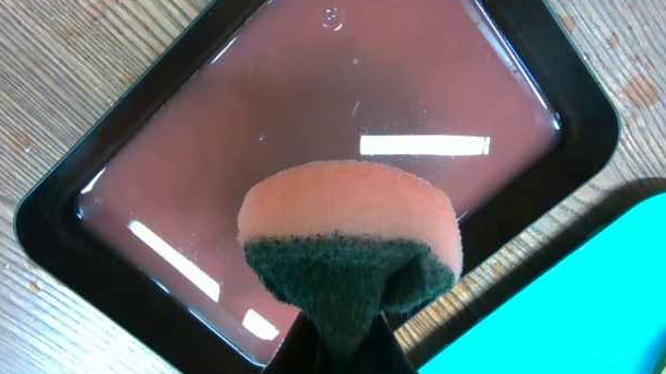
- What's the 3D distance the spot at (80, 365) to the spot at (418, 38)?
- It comes to 31.2 cm.
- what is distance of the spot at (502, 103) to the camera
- Its depth is about 20.8 cm.
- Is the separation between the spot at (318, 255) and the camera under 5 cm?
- No
